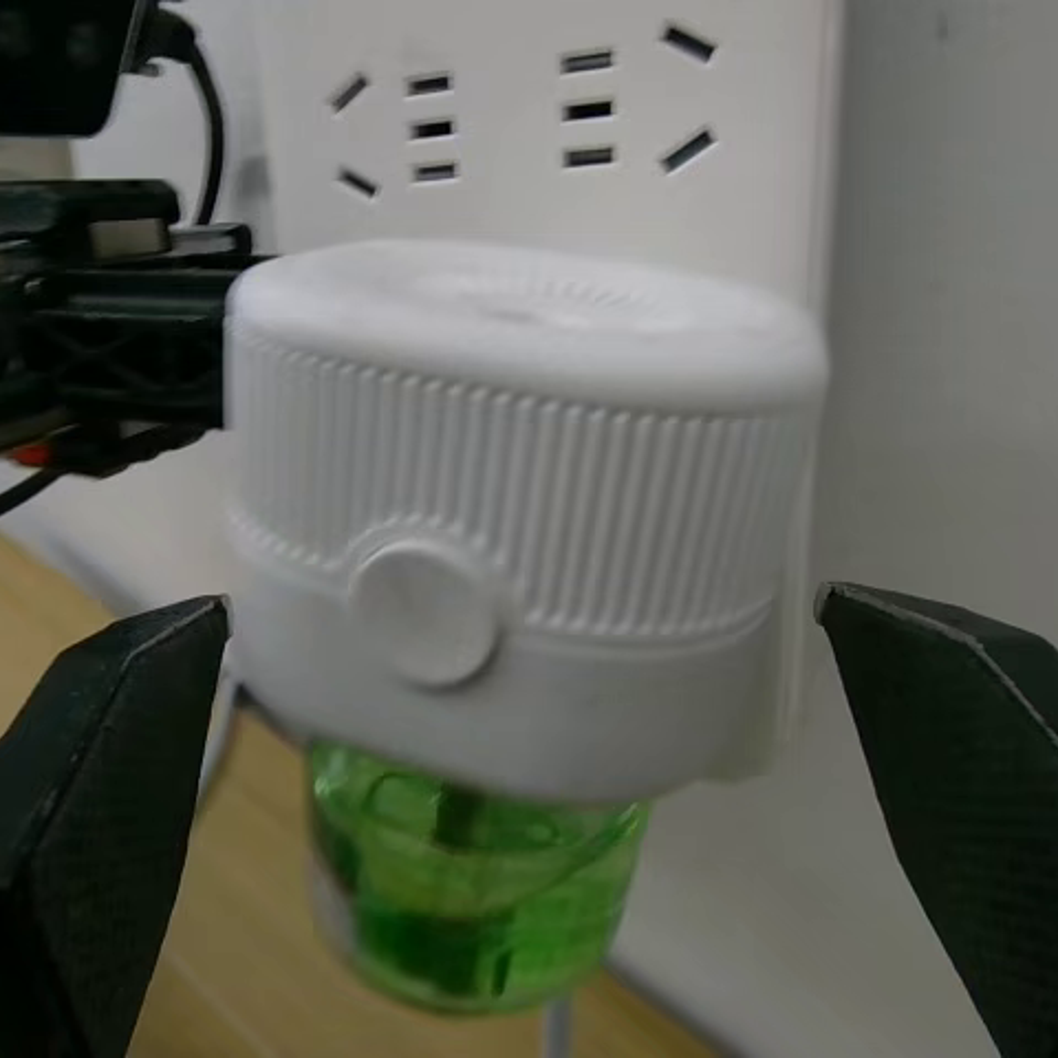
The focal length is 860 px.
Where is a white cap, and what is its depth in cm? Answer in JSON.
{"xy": [521, 461], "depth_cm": 6.9}
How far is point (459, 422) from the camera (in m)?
0.07
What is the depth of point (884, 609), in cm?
8.6
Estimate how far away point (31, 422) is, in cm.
15.1
